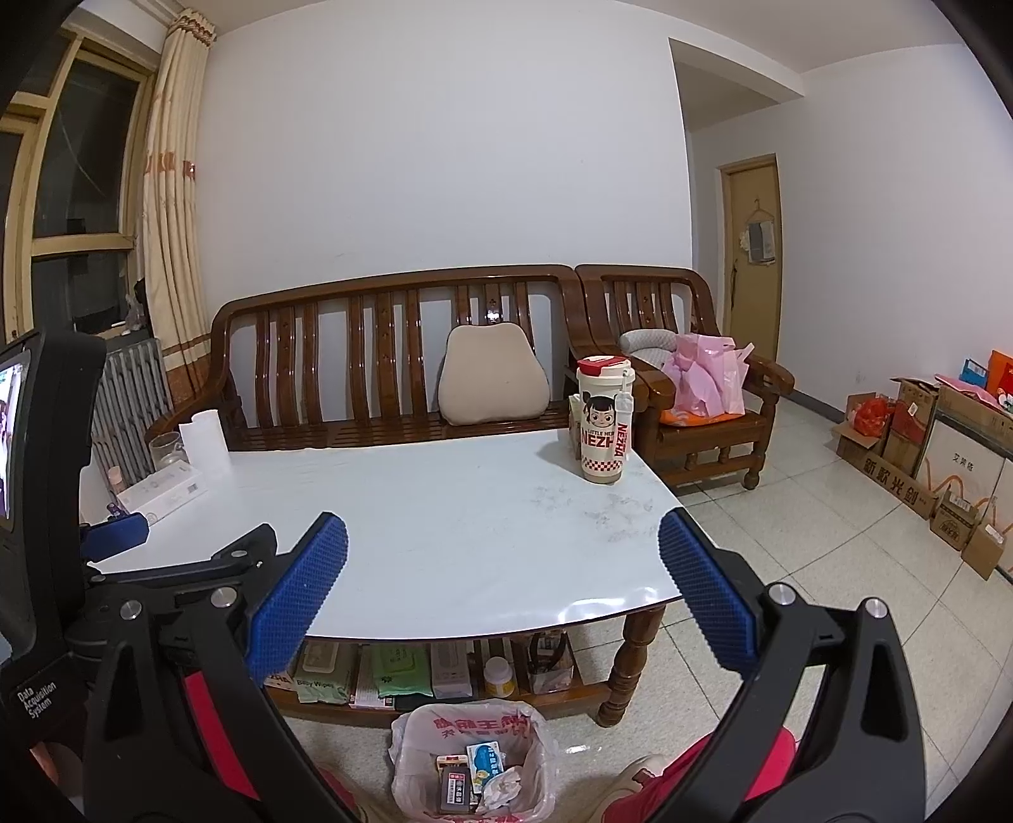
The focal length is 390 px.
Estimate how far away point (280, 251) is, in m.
1.436
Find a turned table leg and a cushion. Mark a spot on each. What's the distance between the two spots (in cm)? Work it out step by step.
Turned table leg: at (641, 624), depth ≈ 47.8 cm
Cushion: at (494, 378), depth ≈ 146.3 cm
Difference in the image plane ≈ 48.6 cm
Depth difference = 146.3 - 47.8 = 98.5 cm
Straight-line distance = sqrt(difference in the image plane^2 + depth difference^2) = sqrt(48.6^2 + 98.5^2) = 109.8 cm
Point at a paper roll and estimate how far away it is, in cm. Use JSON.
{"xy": [206, 447], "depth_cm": 60.9}
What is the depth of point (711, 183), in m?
2.904
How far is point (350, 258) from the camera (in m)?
1.511
